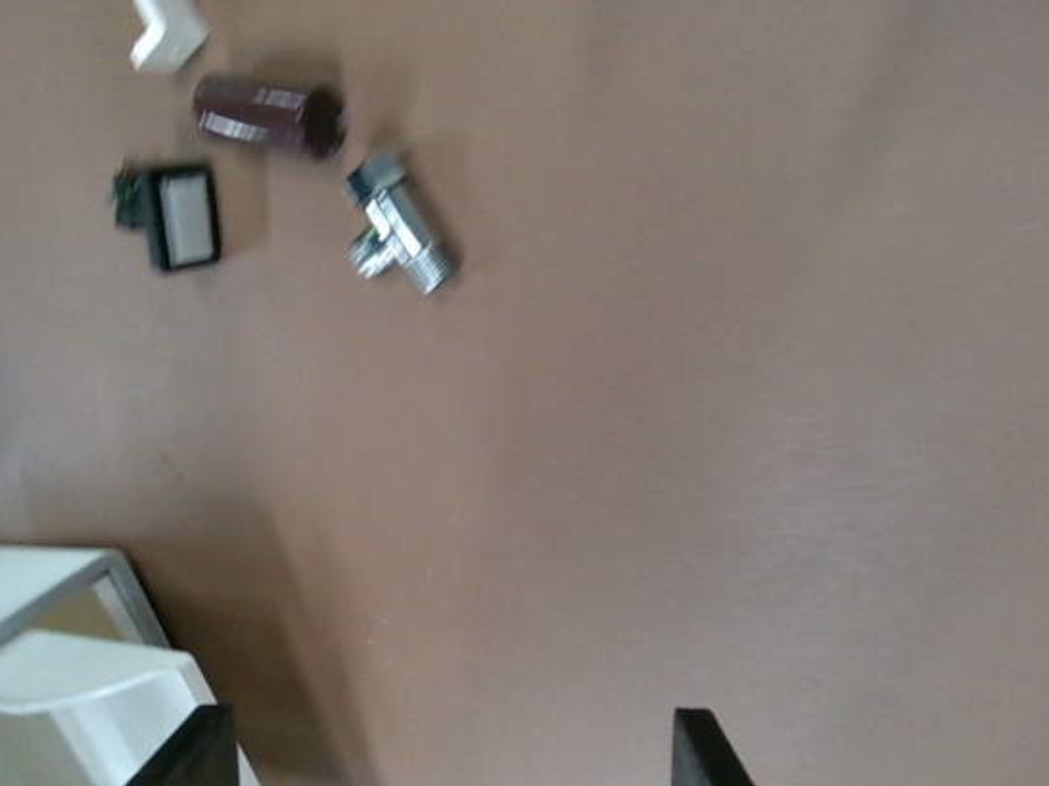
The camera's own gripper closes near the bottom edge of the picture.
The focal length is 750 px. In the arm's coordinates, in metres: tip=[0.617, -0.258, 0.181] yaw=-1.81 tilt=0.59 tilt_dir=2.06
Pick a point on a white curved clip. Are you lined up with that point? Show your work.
White curved clip: at (177, 29)
Spot straight below the gripper: (675, 427)
Gap right in the image ≈ -0.231 m
Gap up in the image ≈ 0.158 m
Image right, in the arm's axes = (cos(yaw), sin(yaw)) = (cos(-1.81), sin(-1.81)) = (-0.237, -0.972)
Image up, in the arm's axes = (-sin(yaw), cos(yaw)) = (0.972, -0.237)
Move = gap right × image right + gap up × image up = -0.231 × (-0.237, -0.972) + 0.158 × (0.972, -0.237) = (0.208, 0.187) m
New position = tip + move = (0.617, -0.258) + (0.208, 0.187) = (0.825, -0.071) m
Length of the move = √(0.208² + 0.187²) = 0.280 m
Lined up (within 0.02 m)? 0.280 ≥ 0.02, so no
